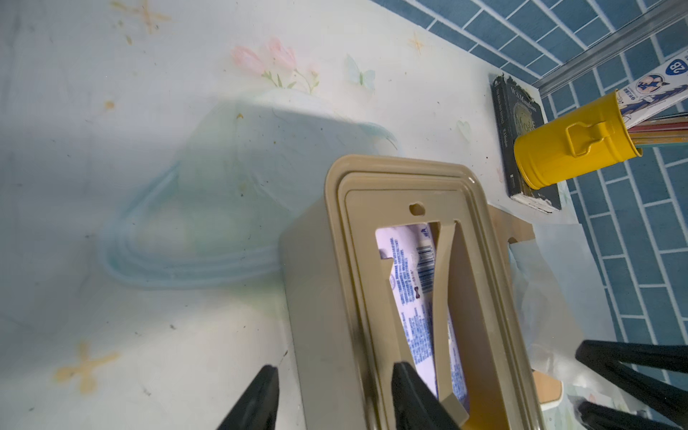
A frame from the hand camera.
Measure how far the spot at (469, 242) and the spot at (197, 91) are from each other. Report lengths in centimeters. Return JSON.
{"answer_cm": 22}
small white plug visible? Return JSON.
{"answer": false}
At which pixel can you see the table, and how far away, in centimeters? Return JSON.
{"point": [111, 334], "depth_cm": 13}
